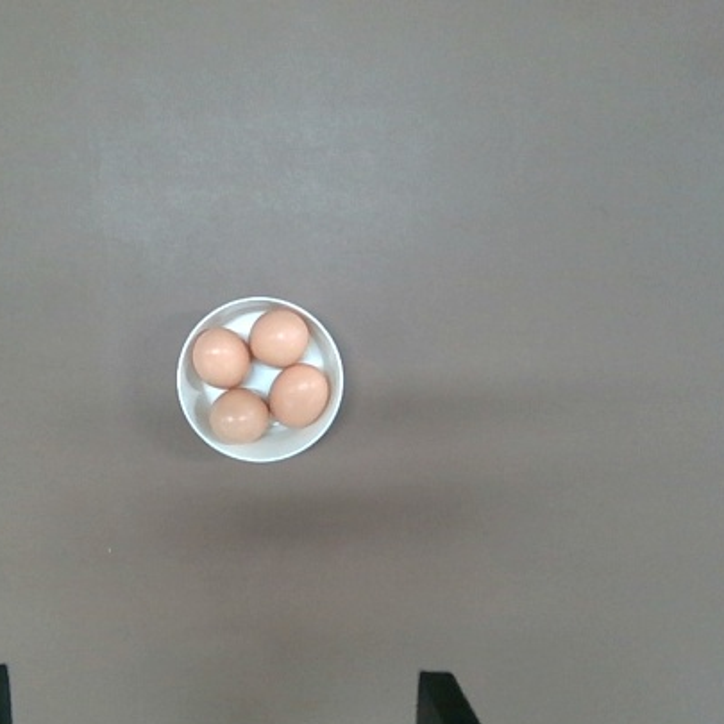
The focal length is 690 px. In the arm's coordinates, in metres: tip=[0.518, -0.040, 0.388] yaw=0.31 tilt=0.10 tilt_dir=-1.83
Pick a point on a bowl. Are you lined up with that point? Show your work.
Bowl: pixel (283, 442)
Where the gripper would land: (272, 417)
Offset right in the image ≈ 0.008 m
Offset up in the image ≈ -0.020 m
Image right, in the arm's axes = (cos(yaw), sin(yaw)) = (cos(0.31), sin(0.31)) = (0.952, 0.305)
Image up, in the arm's axes = (-sin(yaw), cos(yaw)) = (-0.305, 0.952)
Move = offset right · image right + offset up · image up = 0.008 · (0.952, 0.305) + (-0.020) · (-0.305, 0.952) = (0.014, -0.017) m
Goal = tip + move = (0.518, -0.040) + (0.014, -0.017) = (0.532, -0.057) m
Distance to move = √(0.014² + (-0.017)²) = 0.022 m
Lined up (within 0.02 m)? 0.022 ≥ 0.02, so no
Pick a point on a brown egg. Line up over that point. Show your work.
Brown egg: pixel (299, 394)
Where the gripper would land: (272, 417)
Offset right in the image ≈ 0.020 m
Offset up in the image ≈ 0.019 m
Image right, in the arm's axes = (cos(yaw), sin(yaw)) = (cos(0.31), sin(0.31)) = (0.952, 0.305)
Image up, in the arm's axes = (-sin(yaw), cos(yaw)) = (-0.305, 0.952)
Move = offset right · image right + offset up · image up = 0.020 · (0.952, 0.305) + 0.019 · (-0.305, 0.952) = (0.013, 0.024) m
Goal = tip + move = (0.518, -0.040) + (0.013, 0.024) = (0.531, -0.016) m
Distance to move = √(0.013² + 0.024²) = 0.027 m
Lined up before the move (within 0.02 m)? 0.027 ≥ 0.02, so no
